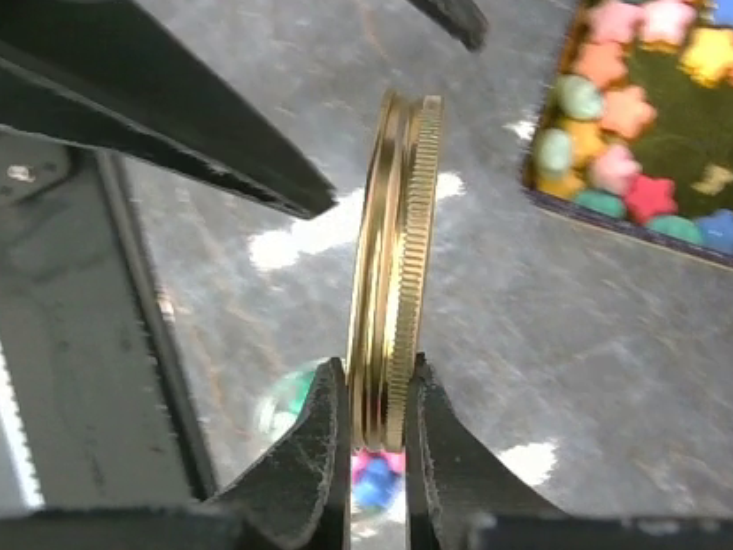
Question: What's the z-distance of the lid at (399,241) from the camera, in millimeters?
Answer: 120mm.

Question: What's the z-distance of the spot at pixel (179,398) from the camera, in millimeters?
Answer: 432mm.

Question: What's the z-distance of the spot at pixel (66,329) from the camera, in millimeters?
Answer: 458mm.

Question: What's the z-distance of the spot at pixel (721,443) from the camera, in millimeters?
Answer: 319mm.

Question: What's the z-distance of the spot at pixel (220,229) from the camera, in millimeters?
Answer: 419mm.

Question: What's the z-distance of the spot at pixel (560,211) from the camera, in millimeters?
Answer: 303mm.

